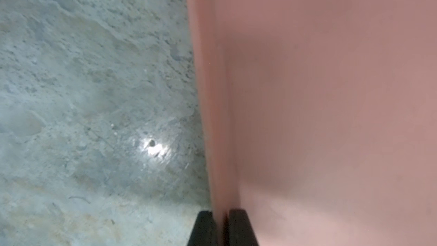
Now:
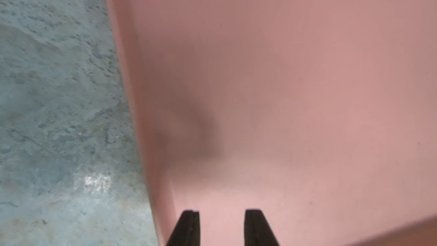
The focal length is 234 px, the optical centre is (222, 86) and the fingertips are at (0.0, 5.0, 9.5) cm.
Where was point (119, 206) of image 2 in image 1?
[185, 221]
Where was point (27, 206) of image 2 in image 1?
[98, 204]
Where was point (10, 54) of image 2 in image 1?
[89, 49]
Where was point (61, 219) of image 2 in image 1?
[128, 223]
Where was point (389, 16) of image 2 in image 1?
out of view
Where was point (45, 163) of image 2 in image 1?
[116, 165]
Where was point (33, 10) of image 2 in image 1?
[112, 2]
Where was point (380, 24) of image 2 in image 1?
out of view
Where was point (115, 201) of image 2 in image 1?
[181, 216]
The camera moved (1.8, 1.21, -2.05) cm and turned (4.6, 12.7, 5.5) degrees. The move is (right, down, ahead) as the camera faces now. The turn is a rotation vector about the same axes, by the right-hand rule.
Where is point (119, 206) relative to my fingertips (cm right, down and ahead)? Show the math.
Same point in image 1: (185, 221)
Lens distortion: small
Without the rotation = (185, 221) rotated by (-4.6, -12.7, -5.5) degrees = (141, 262)
Shift in y = 262 - 206 = 56 px
Pixels from centre = 262 - 86 = 176 px
Depth = (focal length * move down - pixels from centre * move ahead) / shift = (234 * 1.21 - 176 * (-2.05)) / 56 = (283.14 - (-360.8)) / 56 = 643.94 / 56 = 11.5 cm
Right of the camera ~ -5.1 cm
Down from the camera ~ 5.5 cm
From the fingertips = (right, down, depth) - fingertips = (-5.1, 5.5, 11.5) - (0.0, 5.0, 9.5) = (-5.1, 0.5, 2.0) cm
Between the fingers? no
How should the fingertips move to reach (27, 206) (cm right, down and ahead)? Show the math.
Same point in image 1: (98, 204)
Lens distortion: small
Without the rotation = (98, 204) rotated by (-4.6, -12.7, -5.5) degrees = (28, 268)
Shift in y = 268 - 206 = 62 px
Pixels from centre = 268 - 86 = 182 px
Depth = (focal length * move down - pixels from centre * move ahead) / shift = (234 * 1.21 - 182 * (-2.05)) / 62 = (283.14 - (-373.1)) / 62 = 656.24 / 62 = 10.6 cm
Right of the camera ~ -8.9 cm
Down from the camera ~ 5.1 cm
From the fingertips = (right, down, depth) - fingertips = (-8.9, 5.1, 10.6) - (0.0, 5.0, 9.5) = (-8.9, 0.1, 1.1) cm
Between the fingers? no
